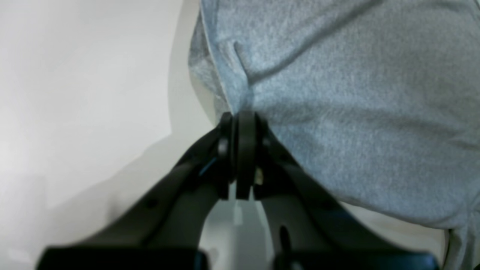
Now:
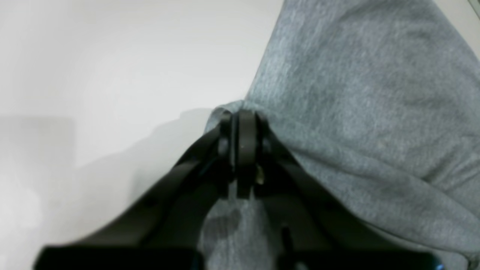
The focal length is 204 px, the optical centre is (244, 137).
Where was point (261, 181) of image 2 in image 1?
on the gripper
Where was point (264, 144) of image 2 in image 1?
on the gripper
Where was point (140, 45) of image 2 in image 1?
out of view
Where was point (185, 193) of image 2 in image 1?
on the gripper
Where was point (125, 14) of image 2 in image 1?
out of view
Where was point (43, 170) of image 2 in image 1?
out of view
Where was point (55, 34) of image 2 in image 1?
out of view
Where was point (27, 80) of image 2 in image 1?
out of view
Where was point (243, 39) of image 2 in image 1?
out of view
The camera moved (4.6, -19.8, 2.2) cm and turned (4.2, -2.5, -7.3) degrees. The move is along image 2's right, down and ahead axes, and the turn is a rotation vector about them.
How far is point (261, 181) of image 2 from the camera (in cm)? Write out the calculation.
In image 1: it moves with the camera, so can't triangulate
Depth ≈ 9.6 cm
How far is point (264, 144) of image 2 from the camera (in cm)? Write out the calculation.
In image 1: it moves with the camera, so can't triangulate
Depth ≈ 9.3 cm
